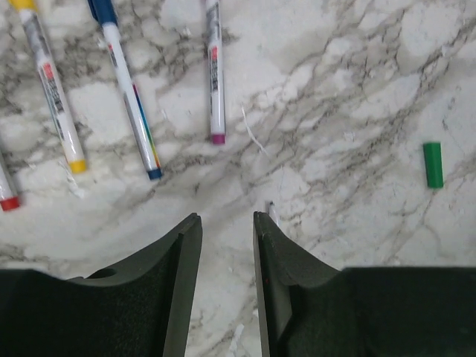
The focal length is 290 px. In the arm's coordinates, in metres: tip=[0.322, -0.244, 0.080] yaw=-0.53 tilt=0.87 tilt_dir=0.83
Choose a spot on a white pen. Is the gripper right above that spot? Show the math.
White pen: pixel (213, 21)
Spot straight below the gripper: (208, 204)
Gap right in the image ≈ 0.002 m
Gap up in the image ≈ 0.127 m
Image right, in the arm's axes = (cos(yaw), sin(yaw)) = (cos(-0.53), sin(-0.53)) = (0.863, -0.506)
Image up, in the arm's axes = (-sin(yaw), cos(yaw)) = (0.506, 0.863)
Move = gap right × image right + gap up × image up = 0.002 × (0.863, -0.506) + 0.127 × (0.506, 0.863) = (0.066, 0.109) m
New position = tip + move = (0.322, -0.244) + (0.066, 0.109) = (0.388, -0.135) m
Distance to move = √(0.066² + 0.109²) = 0.127 m
Lined up (within 0.02 m)? 0.127 ≥ 0.02, so no
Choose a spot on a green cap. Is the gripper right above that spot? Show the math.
Green cap: pixel (432, 149)
Spot straight below the gripper: (208, 204)
Gap right in the image ≈ 0.191 m
Gap up in the image ≈ 0.044 m
Image right, in the arm's axes = (cos(yaw), sin(yaw)) = (cos(-0.53), sin(-0.53)) = (0.863, -0.506)
Image up, in the arm's axes = (-sin(yaw), cos(yaw)) = (0.506, 0.863)
Move = gap right × image right + gap up × image up = 0.191 × (0.863, -0.506) + 0.044 × (0.506, 0.863) = (0.187, -0.059) m
New position = tip + move = (0.322, -0.244) + (0.187, -0.059) = (0.509, -0.303) m
Distance to move = √(0.187² + (-0.059)²) = 0.196 m
Lined up (within 0.02 m)? 0.196 ≥ 0.02, so no
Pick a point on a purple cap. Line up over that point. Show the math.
Purple cap: pixel (217, 137)
Spot straight below the gripper: (208, 204)
Gap right in the image ≈ 0.004 m
Gap up in the image ≈ 0.048 m
Image right, in the arm's axes = (cos(yaw), sin(yaw)) = (cos(-0.53), sin(-0.53)) = (0.863, -0.506)
Image up, in the arm's axes = (-sin(yaw), cos(yaw)) = (0.506, 0.863)
Move = gap right × image right + gap up × image up = 0.004 × (0.863, -0.506) + 0.048 × (0.506, 0.863) = (0.028, 0.039) m
New position = tip + move = (0.322, -0.244) + (0.028, 0.039) = (0.350, -0.205) m
Distance to move = √(0.028² + 0.039²) = 0.048 m
Lined up to begin with (within 0.02 m)? 0.048 ≥ 0.02, so no
